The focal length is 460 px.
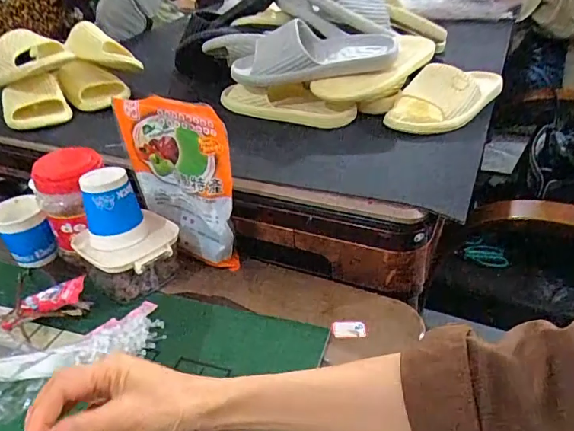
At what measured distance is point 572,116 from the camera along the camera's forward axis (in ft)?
3.674

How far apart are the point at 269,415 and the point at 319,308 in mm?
218

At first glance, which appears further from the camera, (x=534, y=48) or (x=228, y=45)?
(x=534, y=48)

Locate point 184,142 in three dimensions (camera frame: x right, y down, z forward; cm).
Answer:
(-12.0, -8.6, 54.3)

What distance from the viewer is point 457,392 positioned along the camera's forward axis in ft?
1.000

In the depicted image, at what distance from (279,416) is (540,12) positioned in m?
1.201

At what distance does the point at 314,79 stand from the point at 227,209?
0.258 metres

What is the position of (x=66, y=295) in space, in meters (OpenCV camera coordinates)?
(-0.247, 0.089, 0.517)

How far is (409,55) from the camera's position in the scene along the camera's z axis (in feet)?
2.413

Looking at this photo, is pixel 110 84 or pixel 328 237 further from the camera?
pixel 110 84

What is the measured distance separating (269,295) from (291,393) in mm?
228

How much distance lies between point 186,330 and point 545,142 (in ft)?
3.235

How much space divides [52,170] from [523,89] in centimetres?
114.9

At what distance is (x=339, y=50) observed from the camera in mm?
705

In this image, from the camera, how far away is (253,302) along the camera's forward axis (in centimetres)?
55.8

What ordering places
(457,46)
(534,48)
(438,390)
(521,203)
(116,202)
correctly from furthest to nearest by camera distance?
(534,48) > (457,46) > (521,203) > (116,202) > (438,390)

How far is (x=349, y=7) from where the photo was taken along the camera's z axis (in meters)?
0.786

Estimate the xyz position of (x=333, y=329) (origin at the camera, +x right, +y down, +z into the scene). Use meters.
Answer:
(0.052, 0.126, 0.510)

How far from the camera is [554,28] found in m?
1.155

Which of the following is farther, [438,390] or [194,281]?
[194,281]

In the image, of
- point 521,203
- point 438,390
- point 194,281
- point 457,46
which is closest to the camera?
point 438,390

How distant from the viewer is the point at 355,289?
1.916ft

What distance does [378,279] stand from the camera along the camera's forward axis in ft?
1.907
